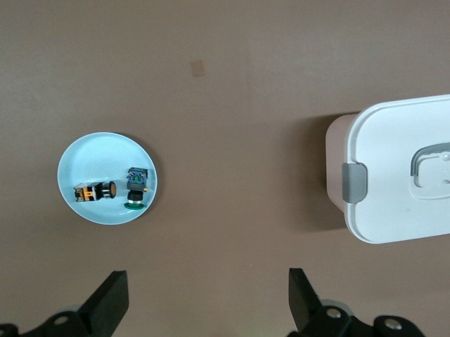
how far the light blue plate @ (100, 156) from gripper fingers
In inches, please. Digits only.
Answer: 17.3
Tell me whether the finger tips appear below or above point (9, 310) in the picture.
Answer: above
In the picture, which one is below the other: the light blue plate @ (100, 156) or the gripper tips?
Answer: the gripper tips
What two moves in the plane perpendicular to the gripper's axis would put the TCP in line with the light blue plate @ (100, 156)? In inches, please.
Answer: left 9.2, up 2.4
